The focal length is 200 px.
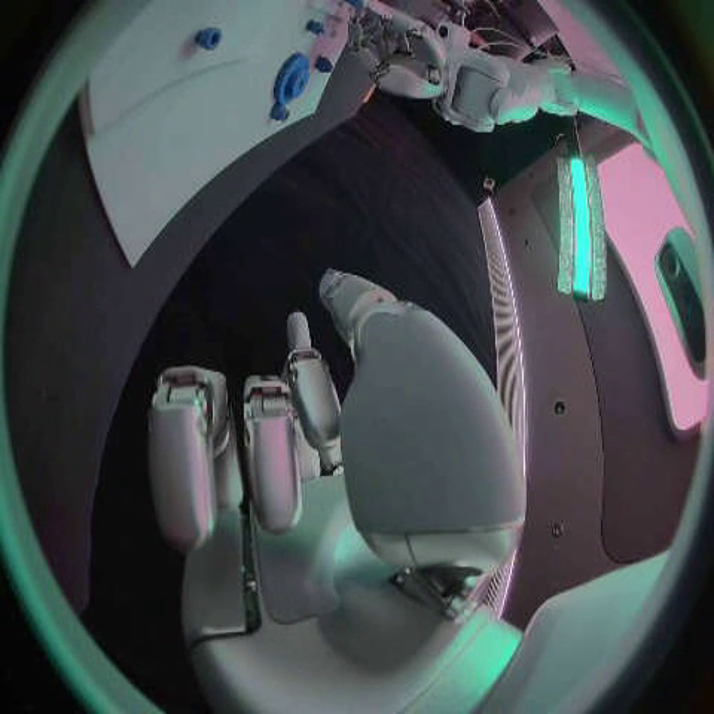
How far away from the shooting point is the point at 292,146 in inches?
12.47

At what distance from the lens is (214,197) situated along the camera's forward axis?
0.637 ft

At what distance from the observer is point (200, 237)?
0.703 ft

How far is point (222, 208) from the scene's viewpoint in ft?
0.755

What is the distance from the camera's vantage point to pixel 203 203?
177mm

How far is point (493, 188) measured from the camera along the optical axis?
216.4 cm

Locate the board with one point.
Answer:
(179, 104)

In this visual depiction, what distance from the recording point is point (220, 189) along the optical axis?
0.644ft
